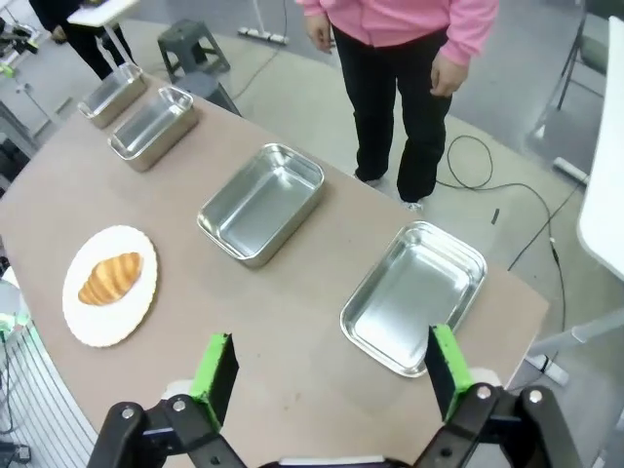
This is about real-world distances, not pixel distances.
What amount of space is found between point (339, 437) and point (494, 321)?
25.8 centimetres

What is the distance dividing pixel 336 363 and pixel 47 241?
66.2cm

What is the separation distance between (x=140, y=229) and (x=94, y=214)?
0.478ft

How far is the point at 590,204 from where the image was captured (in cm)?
46.9

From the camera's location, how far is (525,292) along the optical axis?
0.441m

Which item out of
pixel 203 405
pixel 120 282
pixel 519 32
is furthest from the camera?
pixel 519 32

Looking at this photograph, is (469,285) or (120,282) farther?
(120,282)

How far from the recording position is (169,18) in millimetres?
2783

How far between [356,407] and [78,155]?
0.825m

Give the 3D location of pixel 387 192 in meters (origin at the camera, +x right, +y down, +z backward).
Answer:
(0.333, -0.216, -1.535)

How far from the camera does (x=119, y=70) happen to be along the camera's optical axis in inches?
30.60

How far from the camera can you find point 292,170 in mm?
575

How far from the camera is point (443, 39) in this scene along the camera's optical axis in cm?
69.2

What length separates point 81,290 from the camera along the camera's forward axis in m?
0.524

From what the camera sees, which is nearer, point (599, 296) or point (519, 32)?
point (599, 296)

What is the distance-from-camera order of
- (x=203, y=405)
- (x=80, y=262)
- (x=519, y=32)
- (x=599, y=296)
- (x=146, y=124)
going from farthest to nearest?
(x=519, y=32) → (x=599, y=296) → (x=146, y=124) → (x=80, y=262) → (x=203, y=405)

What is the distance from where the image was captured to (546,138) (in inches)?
59.97

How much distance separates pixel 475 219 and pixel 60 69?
13.454 ft

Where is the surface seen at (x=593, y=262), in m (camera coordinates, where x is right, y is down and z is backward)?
(1.240, 0.096, -1.206)

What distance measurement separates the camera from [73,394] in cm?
46.8

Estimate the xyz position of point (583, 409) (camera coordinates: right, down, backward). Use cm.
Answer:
(107.1, 66.7, -97.7)

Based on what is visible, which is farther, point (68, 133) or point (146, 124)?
point (68, 133)

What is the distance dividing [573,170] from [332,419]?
1.716m
